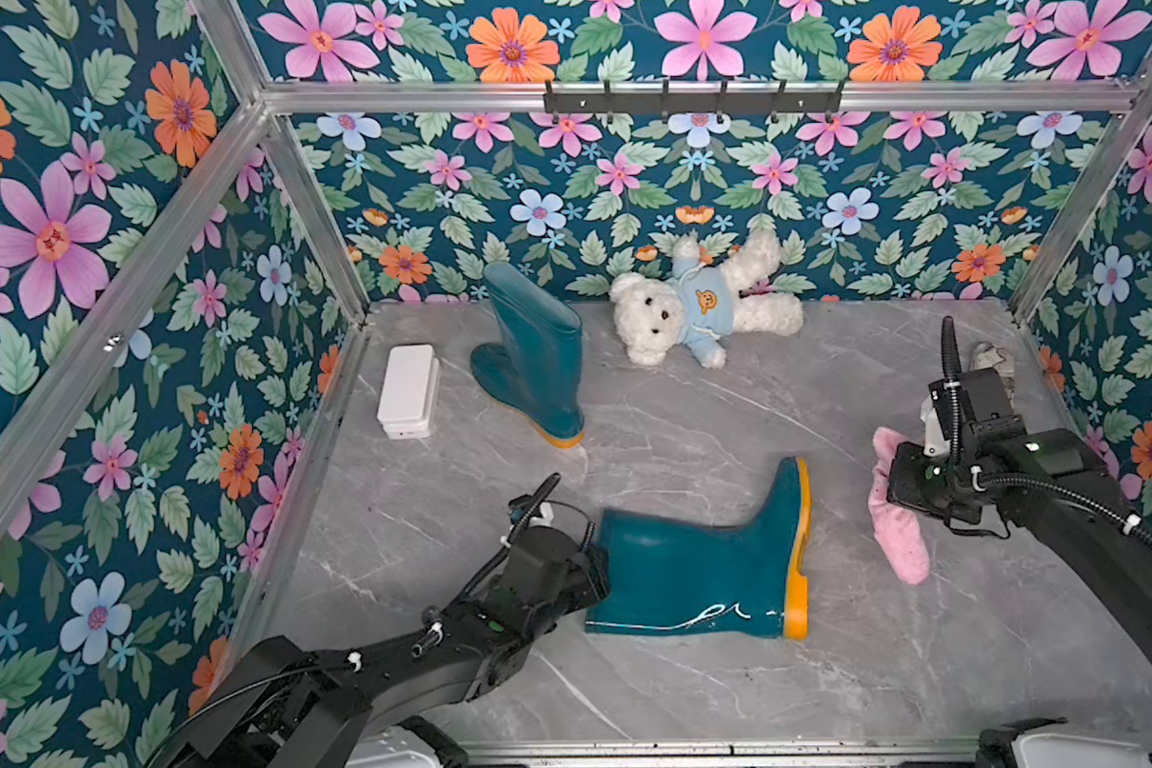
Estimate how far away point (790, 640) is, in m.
0.861
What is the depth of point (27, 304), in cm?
62.8
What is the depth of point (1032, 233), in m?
1.149
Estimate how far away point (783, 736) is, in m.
0.803
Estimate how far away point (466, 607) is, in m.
0.682
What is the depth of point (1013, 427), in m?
0.640
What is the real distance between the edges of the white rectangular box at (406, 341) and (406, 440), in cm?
16.1
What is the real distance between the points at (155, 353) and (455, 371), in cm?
41.9
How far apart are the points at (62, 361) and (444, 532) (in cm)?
47.1
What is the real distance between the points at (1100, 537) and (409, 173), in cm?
97.8
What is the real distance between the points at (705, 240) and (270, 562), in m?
0.816
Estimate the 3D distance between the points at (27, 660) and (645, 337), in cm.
79.4
